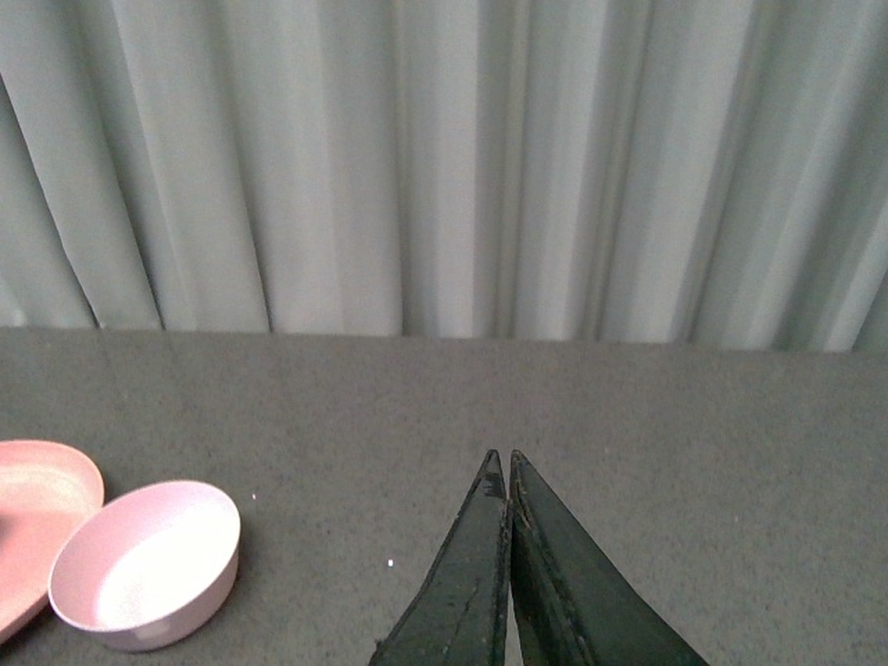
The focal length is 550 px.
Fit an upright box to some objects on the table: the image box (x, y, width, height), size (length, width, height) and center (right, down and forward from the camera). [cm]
1. pink bowl: [49, 480, 191, 171]; [11.9, 11.6, 4.6]; [-20.5, 16.9, 38.8] cm

